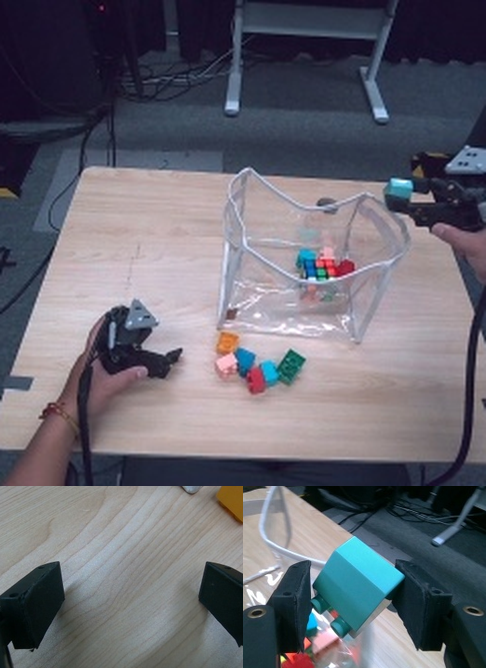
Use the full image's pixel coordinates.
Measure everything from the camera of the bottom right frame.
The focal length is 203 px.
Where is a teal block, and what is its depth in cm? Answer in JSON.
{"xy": [356, 583], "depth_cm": 8.5}
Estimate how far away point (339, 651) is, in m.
0.320
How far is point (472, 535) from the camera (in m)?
1.691
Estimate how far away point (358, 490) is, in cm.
160.7
